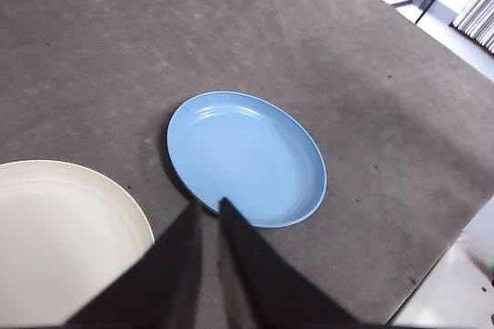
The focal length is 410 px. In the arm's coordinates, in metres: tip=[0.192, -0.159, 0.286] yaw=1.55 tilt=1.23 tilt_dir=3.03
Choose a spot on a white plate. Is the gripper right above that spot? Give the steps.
White plate: at (22, 240)
Spot straight below the gripper: below the image
Offset right in the image ≈ -0.104 m
Offset up in the image ≈ 0.127 m
Image right, in the arm's axes = (cos(yaw), sin(yaw)) = (cos(1.55), sin(1.55)) = (0.021, 1.000)
Image up, in the arm's axes = (-sin(yaw), cos(yaw)) = (-1.000, 0.021)
Move = offset right × image right + offset up × image up = -0.104 × (0.021, 1.000) + 0.127 × (-1.000, 0.021) = (-0.129, -0.101) m
Goal = tip + move = (0.192, -0.159) + (-0.129, -0.101) = (0.063, -0.260) m
Length of the move = √((-0.129)² + (-0.101)²) = 0.164 m
Lined up (within 0.02 m)? 0.164 ≥ 0.02, so no
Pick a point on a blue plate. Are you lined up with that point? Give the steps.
Blue plate: at (237, 148)
Spot straight below the gripper: below the image
Offset right in the image ≈ 0.100 m
Offset up in the image ≈ 0.286 m
Image right, in the arm's axes = (cos(yaw), sin(yaw)) = (cos(1.55), sin(1.55)) = (0.021, 1.000)
Image up, in the arm's axes = (-sin(yaw), cos(yaw)) = (-1.000, 0.021)
Move = offset right × image right + offset up × image up = 0.100 × (0.021, 1.000) + 0.286 × (-1.000, 0.021) = (-0.284, 0.106) m
Goal = tip + move = (0.192, -0.159) + (-0.284, 0.106) = (-0.092, -0.053) m
Length of the move = √((-0.284)² + 0.106²) = 0.303 m
Lined up (within 0.02 m)? 0.303 ≥ 0.02, so no
